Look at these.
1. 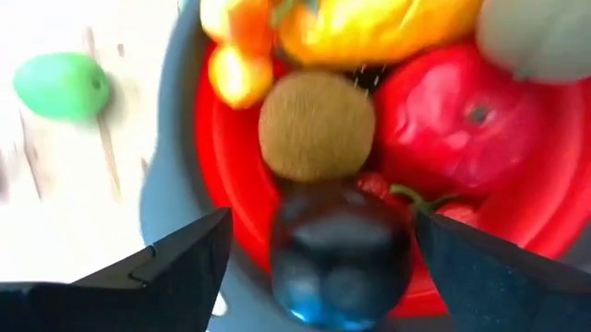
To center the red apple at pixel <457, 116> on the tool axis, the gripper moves 5.5 cm right and 3.4 cm up.
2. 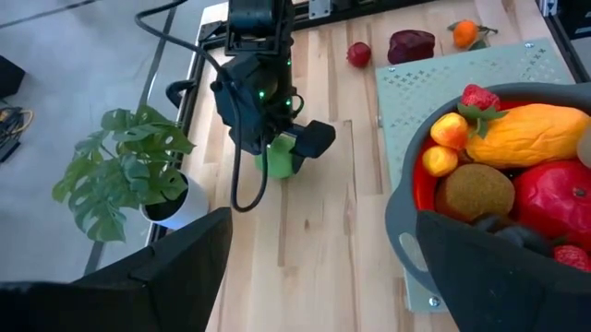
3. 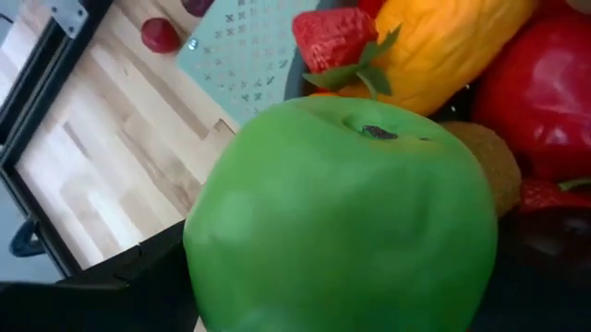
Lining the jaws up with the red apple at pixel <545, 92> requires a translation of 8.6 cm right and 4.4 cm up.
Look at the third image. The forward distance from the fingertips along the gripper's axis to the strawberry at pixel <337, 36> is 2.3 cm.
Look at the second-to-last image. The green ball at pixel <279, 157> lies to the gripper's left.
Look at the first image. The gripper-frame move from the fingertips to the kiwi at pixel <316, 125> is 0.3 cm left, 2.9 cm up and 2.9 cm forward.
